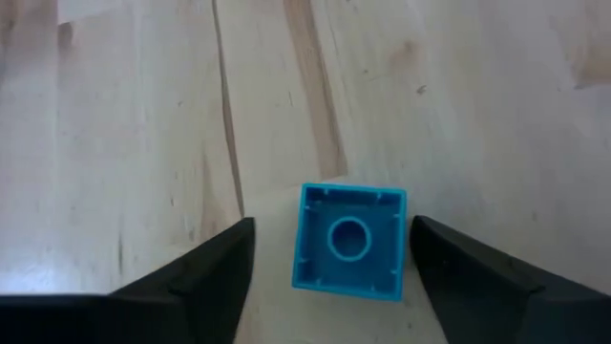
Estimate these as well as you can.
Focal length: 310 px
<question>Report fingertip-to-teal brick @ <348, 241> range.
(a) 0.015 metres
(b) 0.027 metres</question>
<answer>(a) 0.015 metres</answer>
